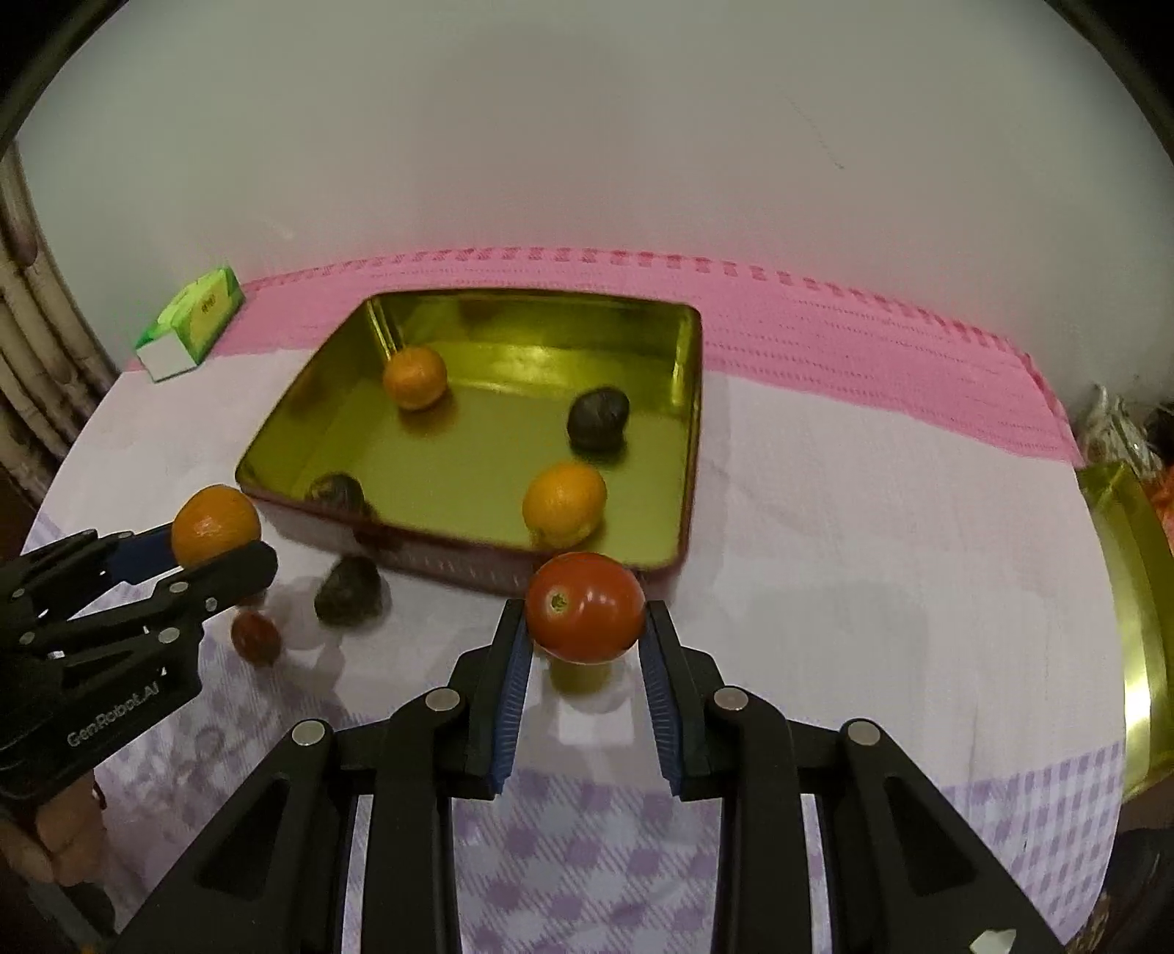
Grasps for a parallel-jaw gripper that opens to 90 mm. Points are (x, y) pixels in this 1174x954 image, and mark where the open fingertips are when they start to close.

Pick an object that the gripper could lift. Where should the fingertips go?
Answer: [[547, 431], [647, 428]]

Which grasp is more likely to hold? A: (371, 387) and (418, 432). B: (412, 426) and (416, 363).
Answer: B

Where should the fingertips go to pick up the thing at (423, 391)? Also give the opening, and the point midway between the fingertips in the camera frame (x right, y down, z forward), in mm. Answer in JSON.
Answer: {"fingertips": [[382, 425], [464, 365]], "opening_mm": 68, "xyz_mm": [-100, -67, 270]}

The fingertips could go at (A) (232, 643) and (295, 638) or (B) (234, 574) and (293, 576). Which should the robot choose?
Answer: A

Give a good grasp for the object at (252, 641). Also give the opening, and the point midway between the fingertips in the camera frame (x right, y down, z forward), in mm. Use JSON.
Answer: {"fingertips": [[245, 684], [280, 600]], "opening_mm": 51, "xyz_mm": [-167, 74, 184]}

